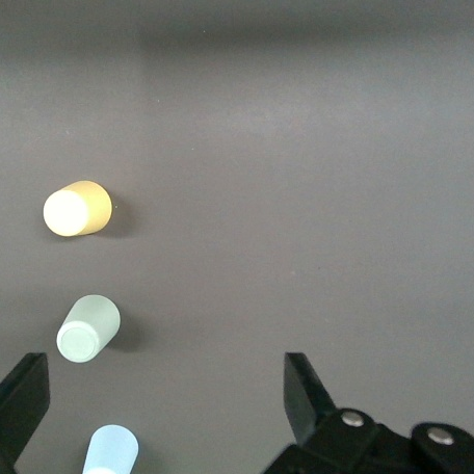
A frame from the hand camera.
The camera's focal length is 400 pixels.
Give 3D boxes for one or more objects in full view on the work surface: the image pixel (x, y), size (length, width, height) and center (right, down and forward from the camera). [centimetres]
yellow cylinder: [80, 208], [6.6, 6.5, 9.2], [-20.3, -4.0, 50.6] cm
light blue cylinder: [94, 320], [6.5, 6.2, 9.0], [-19.8, 12.1, 53.5] cm

